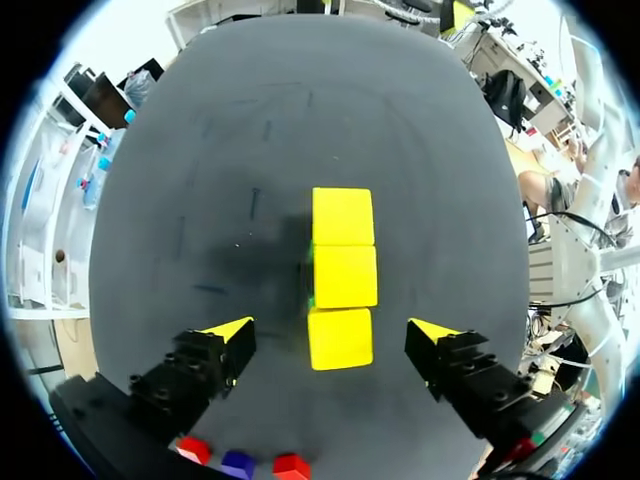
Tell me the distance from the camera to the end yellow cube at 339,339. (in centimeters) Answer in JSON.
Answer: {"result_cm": 9.5}
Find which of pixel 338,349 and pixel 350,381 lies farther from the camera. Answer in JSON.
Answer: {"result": "pixel 350,381"}
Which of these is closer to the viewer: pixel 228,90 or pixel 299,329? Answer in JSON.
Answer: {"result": "pixel 299,329"}
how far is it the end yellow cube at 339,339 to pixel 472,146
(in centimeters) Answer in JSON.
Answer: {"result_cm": 31.4}
